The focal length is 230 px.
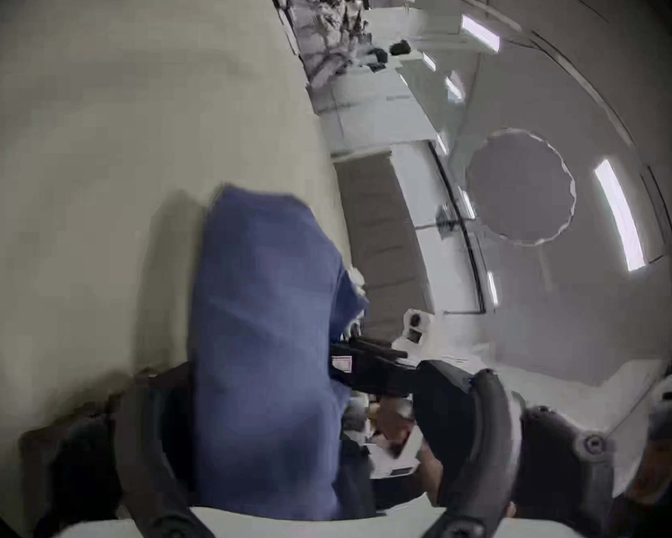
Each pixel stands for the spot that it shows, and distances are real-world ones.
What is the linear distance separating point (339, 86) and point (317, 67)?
4.779ft

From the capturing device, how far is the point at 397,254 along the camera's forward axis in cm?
108.0

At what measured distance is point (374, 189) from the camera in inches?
47.47

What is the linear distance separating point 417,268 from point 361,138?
2328 mm

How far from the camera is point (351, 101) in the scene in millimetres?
2890

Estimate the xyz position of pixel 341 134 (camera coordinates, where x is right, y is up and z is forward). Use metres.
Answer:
(0.098, 1.772, 2.733)

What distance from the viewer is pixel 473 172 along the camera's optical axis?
53.90 inches

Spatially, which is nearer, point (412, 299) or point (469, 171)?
point (412, 299)

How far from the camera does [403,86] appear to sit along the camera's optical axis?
9.336 ft

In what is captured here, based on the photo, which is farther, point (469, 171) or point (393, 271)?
point (469, 171)

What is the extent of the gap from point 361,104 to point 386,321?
3246 mm

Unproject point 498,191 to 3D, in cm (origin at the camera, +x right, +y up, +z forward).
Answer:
(112.7, 51.1, 128.6)

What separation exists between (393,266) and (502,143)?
4.175 ft

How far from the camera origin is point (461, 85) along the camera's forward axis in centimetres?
531.0

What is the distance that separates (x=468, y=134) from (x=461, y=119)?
772 millimetres

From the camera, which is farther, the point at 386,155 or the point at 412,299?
the point at 386,155

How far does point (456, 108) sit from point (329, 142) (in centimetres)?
703.9

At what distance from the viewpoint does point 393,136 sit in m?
2.590

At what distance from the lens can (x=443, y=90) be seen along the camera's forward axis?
20.477ft

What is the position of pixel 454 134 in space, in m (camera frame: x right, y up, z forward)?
(4.665, 5.093, 7.207)

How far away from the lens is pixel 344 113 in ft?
9.342
